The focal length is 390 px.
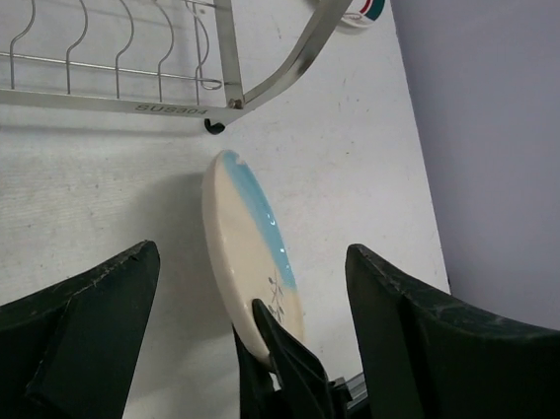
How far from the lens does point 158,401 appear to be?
1.188ft

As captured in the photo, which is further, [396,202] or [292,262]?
[396,202]

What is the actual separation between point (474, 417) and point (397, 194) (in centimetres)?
59.0

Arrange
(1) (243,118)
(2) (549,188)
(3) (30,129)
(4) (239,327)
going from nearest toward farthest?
(4) (239,327), (3) (30,129), (1) (243,118), (2) (549,188)

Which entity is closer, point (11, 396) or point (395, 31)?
point (11, 396)

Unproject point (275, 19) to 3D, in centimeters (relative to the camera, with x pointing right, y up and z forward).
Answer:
(-0.7, 25.2, 50.9)

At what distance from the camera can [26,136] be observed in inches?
12.57

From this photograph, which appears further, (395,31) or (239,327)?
(395,31)

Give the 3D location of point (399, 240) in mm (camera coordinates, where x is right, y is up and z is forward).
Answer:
(188, -48, 619)

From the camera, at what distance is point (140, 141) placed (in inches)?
14.99

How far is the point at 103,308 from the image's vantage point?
0.328ft

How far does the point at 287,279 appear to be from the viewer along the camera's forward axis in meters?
0.389

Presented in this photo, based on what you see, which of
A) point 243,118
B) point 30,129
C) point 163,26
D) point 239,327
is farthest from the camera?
point 243,118

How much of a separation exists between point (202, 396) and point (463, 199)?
543 mm

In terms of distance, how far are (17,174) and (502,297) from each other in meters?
0.718

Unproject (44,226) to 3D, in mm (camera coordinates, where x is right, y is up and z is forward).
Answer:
(-201, -14, 321)

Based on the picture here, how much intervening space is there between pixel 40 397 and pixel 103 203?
306 mm

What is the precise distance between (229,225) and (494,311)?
586mm

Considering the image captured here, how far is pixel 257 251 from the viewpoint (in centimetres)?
33.6

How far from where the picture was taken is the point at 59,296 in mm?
89

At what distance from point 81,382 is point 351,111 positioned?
1.801 ft

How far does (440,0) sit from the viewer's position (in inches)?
26.26

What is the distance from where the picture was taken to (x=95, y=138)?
0.354 meters
